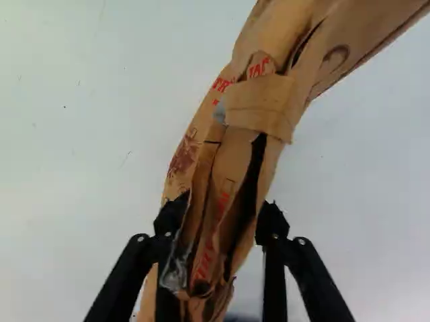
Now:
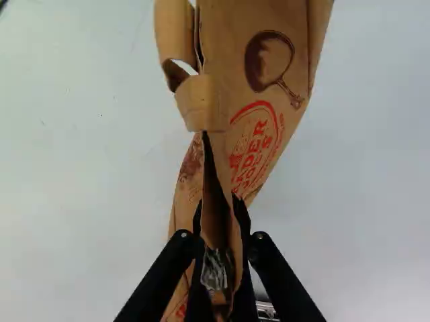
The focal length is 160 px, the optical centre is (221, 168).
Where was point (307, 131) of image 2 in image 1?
[335, 127]
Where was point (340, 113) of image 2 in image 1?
[380, 104]
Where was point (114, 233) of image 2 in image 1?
[89, 254]
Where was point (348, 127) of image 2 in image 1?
[388, 123]
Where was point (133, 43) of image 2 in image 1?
[99, 7]
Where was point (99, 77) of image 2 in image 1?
[56, 56]
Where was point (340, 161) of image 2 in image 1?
[374, 167]
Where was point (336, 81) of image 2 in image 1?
[377, 61]
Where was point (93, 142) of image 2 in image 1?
[54, 143]
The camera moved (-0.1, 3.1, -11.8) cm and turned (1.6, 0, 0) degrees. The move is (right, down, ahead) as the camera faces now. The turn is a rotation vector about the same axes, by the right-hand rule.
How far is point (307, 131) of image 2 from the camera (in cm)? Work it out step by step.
Same point in image 1: (335, 127)
Lens distortion: small
Without the rotation = (335, 127) rotated by (-1.6, 0, 0) degrees = (334, 132)
Parallax in x = 334 − 307 = 27 px
Pixels from centre = 334 − 221 = 113 px
Depth = (focal length × move right − pixels from centre × move ahead) ÷ parallax = (160 × (-0.1) − 113 × (-11.8)) ÷ 27 = (-16 − (-1333.4)) ÷ 27 = 1317.4 ÷ 27 = 48.8 cm
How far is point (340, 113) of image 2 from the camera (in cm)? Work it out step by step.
Same point in image 1: (380, 104)
Lens distortion: too large to triangulate
Depth ≈ 46.9 cm
